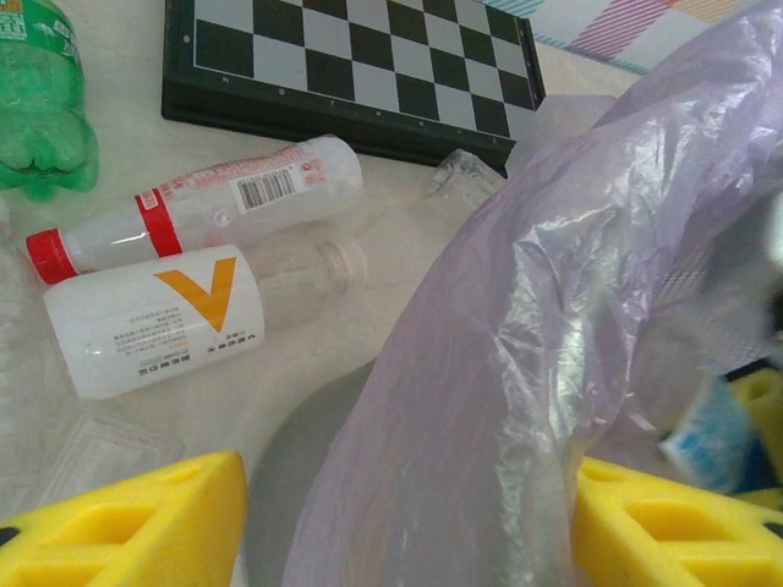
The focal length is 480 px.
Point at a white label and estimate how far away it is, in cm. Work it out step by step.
Pixel: (135, 327)
Endpoints: (140, 263), (177, 373)
Size in the image = √((177 − 140)² + (373 − 263)²) = 116 px
Actual size ≈ 6.2 cm
Distance = focal length × actual size / size in the image = 480 × 6.2 / 116 = 25.7 cm
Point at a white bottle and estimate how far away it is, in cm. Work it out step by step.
Pixel: (235, 202)
Endpoints: (32, 259), (360, 169)
Size in the image = √((360 − 32)² + (259 − 169)²) = 340 px
Actual size ≈ 20.2 cm
Distance = focal length × actual size / size in the image = 480 × 20.2 / 340 = 28.5 cm
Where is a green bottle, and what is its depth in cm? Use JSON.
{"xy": [47, 137], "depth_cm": 26.0}
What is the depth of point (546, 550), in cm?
6.4
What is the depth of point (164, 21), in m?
0.34
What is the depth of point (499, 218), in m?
0.09
